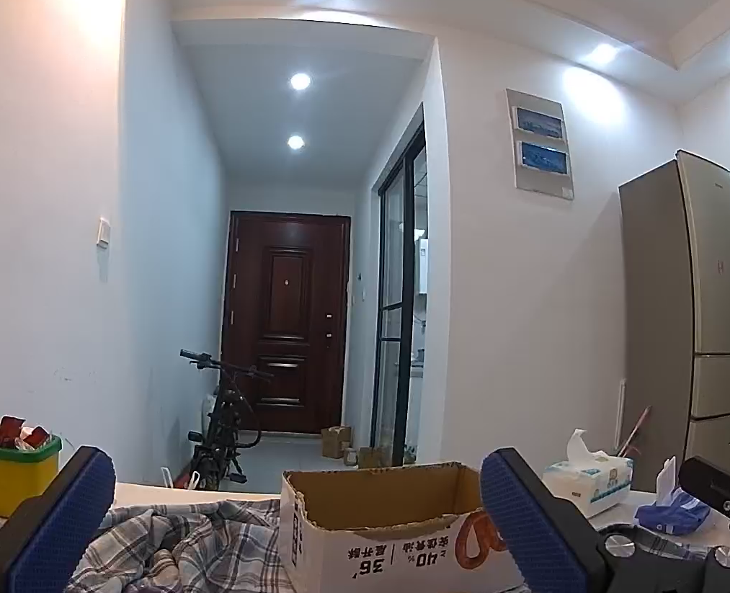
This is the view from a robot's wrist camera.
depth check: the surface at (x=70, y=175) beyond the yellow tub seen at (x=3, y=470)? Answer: yes
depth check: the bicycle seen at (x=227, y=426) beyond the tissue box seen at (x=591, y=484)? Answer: yes
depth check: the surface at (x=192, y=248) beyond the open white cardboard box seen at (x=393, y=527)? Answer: yes
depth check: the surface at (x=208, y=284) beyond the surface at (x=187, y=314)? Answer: yes
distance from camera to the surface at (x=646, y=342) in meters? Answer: 1.69 meters
